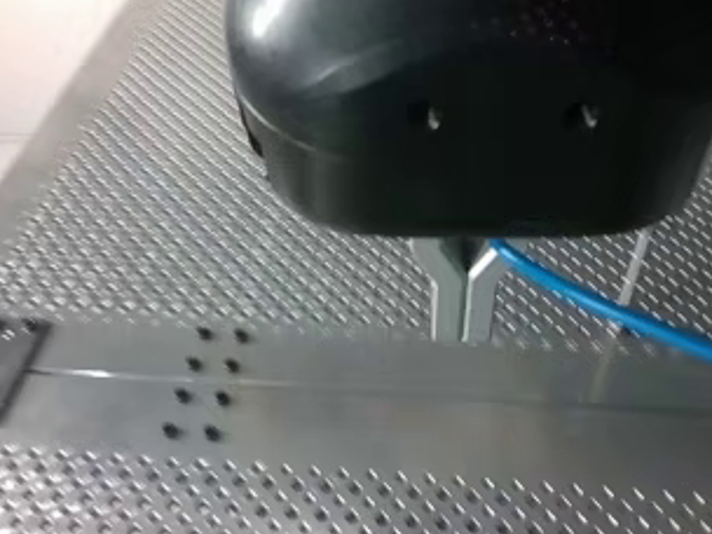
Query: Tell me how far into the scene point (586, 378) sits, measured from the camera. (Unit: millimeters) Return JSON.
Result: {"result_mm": 532}
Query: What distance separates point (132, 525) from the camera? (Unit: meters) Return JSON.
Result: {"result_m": 0.476}
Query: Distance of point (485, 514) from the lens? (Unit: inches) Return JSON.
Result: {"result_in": 18.3}
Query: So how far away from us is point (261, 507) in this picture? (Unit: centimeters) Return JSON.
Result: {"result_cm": 47.9}
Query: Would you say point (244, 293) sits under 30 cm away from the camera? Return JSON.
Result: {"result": false}
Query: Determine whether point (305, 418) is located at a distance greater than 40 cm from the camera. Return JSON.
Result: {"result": true}
